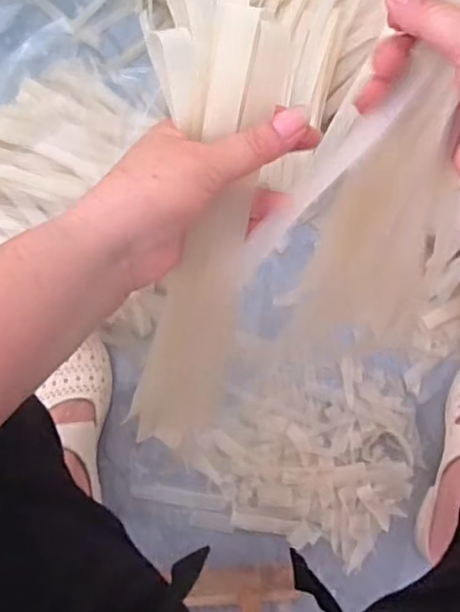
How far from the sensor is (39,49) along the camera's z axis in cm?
74.8

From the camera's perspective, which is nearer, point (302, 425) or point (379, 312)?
point (379, 312)

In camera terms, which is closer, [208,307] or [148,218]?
[148,218]

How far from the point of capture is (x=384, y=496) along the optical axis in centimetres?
69.5

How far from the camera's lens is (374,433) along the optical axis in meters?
0.716

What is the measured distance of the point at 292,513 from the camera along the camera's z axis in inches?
27.37

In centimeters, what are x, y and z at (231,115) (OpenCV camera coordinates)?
(0.1, -10.1, 29.2)

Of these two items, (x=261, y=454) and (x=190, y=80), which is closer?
(x=190, y=80)

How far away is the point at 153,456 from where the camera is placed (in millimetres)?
704

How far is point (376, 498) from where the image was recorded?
0.695m

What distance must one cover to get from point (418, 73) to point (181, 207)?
0.138m

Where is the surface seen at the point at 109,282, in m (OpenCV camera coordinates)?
(-0.058, -0.012, 0.279)

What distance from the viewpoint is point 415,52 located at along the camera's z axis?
11.07 inches

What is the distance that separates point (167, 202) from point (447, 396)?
0.567 meters

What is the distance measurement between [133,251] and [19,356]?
0.231 feet

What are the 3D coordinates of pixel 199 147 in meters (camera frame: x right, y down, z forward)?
(-0.015, -0.080, 0.279)

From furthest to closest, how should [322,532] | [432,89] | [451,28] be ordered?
[322,532] → [432,89] → [451,28]

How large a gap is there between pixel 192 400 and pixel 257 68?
0.202 m

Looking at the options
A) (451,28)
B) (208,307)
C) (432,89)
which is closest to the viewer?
(451,28)

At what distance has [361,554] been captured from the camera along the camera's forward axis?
27.07 inches

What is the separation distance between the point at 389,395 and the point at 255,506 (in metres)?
0.207

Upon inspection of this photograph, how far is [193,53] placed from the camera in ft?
0.931

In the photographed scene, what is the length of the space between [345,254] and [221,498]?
0.440m
